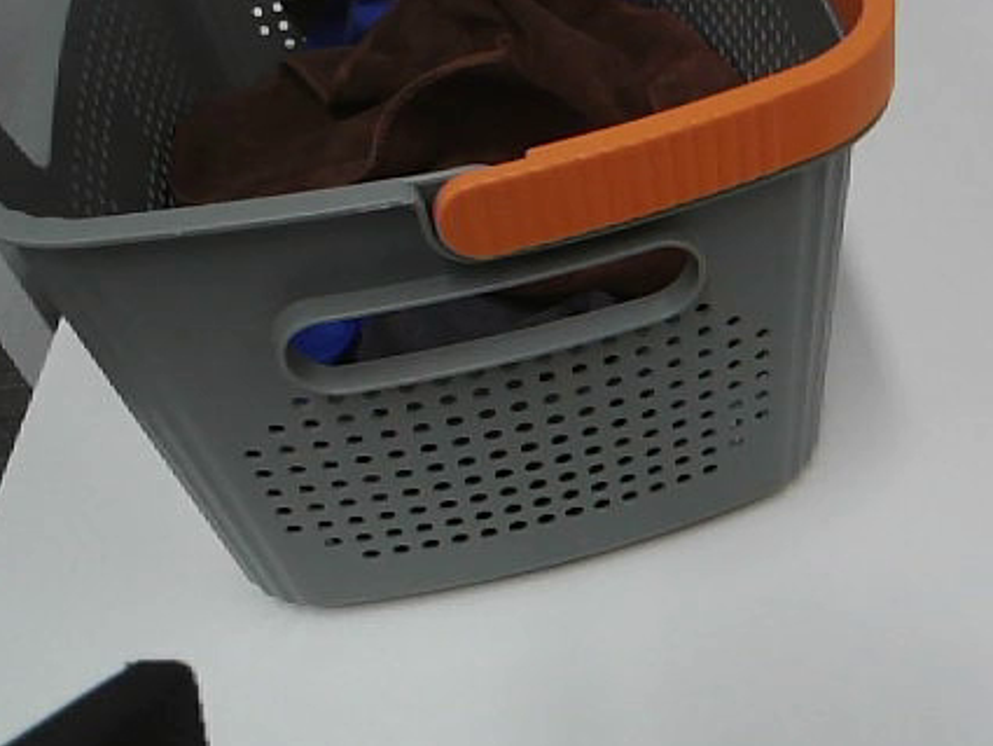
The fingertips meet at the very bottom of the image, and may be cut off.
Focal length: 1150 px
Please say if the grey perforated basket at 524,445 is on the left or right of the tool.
left
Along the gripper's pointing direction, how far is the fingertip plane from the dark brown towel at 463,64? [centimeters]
37.4
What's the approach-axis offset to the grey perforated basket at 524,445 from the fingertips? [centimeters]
25.2
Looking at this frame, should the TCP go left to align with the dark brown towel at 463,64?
Yes.
